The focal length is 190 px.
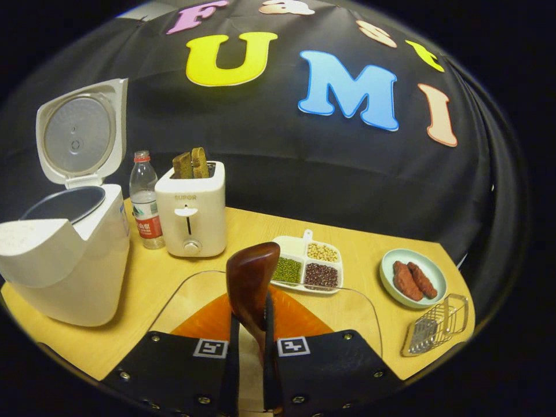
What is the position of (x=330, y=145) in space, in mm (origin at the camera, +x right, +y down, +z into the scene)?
(161, -208, 508)

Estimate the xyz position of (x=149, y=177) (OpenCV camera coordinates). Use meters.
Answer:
(-0.223, -0.065, 0.269)

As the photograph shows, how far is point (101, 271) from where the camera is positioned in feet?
0.487

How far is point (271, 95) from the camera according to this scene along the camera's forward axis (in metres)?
0.457

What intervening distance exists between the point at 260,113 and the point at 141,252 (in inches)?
20.48

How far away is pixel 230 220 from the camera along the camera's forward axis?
1.557 feet

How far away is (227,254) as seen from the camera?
13.93 inches

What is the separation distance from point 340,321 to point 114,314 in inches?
13.38

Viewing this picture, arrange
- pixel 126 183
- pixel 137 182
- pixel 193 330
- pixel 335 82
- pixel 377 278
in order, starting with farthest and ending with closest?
pixel 126 183 > pixel 335 82 > pixel 377 278 > pixel 137 182 > pixel 193 330

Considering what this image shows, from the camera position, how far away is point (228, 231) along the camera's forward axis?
0.425 metres

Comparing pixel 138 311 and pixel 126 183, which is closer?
pixel 138 311

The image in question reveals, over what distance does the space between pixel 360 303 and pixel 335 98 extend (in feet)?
1.912

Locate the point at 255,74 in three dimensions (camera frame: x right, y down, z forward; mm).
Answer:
(-47, -461, 423)

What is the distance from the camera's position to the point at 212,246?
32.0 cm

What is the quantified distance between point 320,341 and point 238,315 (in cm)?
5.1

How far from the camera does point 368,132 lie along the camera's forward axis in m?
0.479

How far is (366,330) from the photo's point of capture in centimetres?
20.6

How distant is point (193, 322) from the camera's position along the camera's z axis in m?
0.080

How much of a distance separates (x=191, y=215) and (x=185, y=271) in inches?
5.06

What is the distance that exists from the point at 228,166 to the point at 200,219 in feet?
1.064

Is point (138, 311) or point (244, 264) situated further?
point (138, 311)

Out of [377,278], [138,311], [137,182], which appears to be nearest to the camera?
[138,311]

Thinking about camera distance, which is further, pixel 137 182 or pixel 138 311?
pixel 137 182
